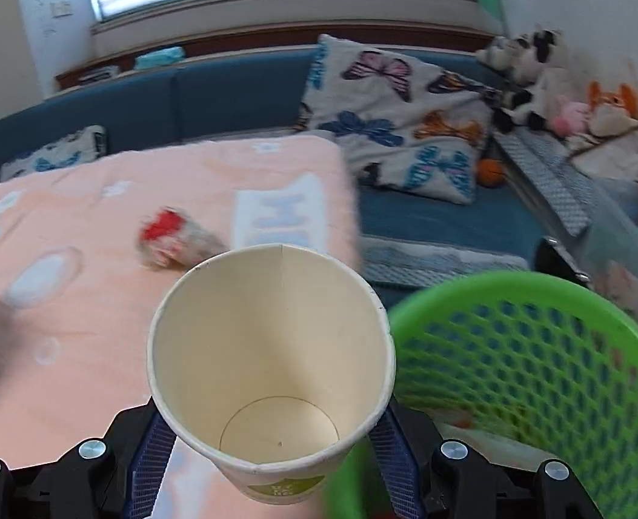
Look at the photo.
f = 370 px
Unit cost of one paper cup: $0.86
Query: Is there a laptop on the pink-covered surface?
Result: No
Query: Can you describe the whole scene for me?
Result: A gripper holds an empty paper cup in front of a surface covered with a pale pink cloth, where a crumpled red and white item lies. A green plastic basket stands to the right. Behind them is a blue sofa with butterfly-patterned pillows and a group of stuffed toys in the corner.
Query: What is the distance between the camera and the spot at column 191, row 179 (cm)?
Result: 44 cm
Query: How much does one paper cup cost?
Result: $0.86
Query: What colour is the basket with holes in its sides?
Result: Bright green
